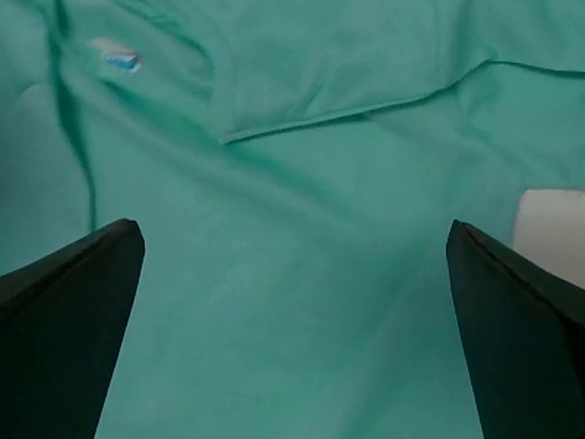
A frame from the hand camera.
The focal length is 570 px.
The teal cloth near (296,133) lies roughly 19.7 cm from the fingertips.
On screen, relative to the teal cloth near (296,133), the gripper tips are lower.
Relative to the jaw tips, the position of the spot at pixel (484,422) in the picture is lower.
